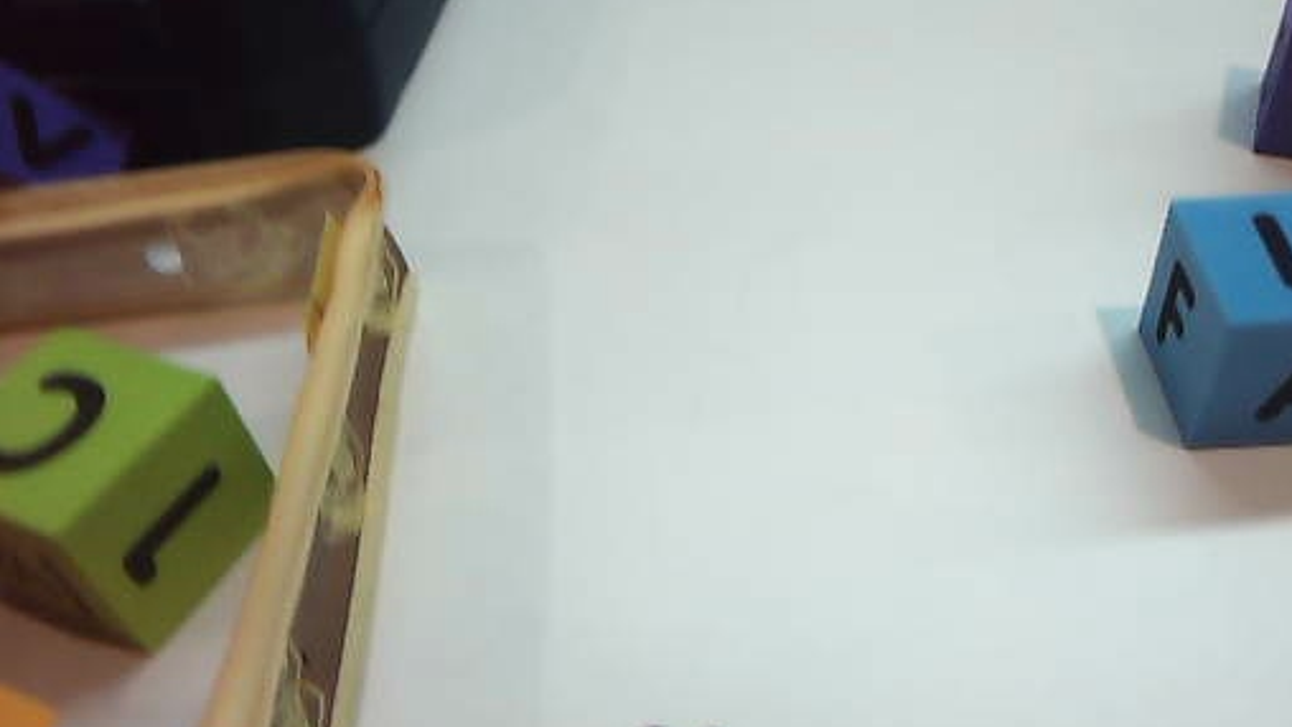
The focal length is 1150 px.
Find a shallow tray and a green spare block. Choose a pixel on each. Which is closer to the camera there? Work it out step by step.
Shallow tray: pixel (342, 542), depth ~ 28.5 cm
Green spare block: pixel (113, 489), depth ~ 25.6 cm
Comparison: 25.6 < 28.5
Closer: green spare block
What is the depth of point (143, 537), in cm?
26.8
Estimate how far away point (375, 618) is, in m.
0.291
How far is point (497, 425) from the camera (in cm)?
33.7
